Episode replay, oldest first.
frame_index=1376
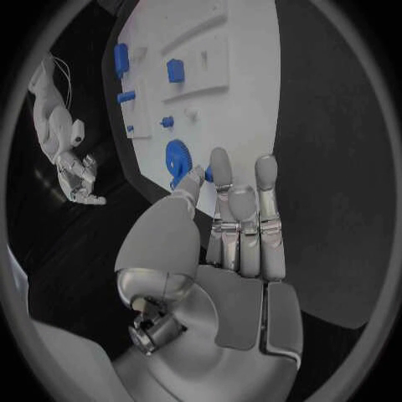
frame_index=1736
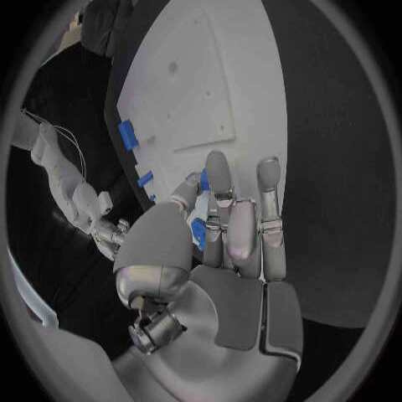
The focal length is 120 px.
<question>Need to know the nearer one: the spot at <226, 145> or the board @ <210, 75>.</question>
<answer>The board @ <210, 75>.</answer>
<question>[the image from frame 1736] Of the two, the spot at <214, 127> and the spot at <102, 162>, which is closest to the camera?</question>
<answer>The spot at <214, 127>.</answer>
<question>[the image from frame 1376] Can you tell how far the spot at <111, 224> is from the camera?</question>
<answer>773 mm.</answer>
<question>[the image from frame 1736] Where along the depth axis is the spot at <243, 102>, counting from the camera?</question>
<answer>95 mm.</answer>
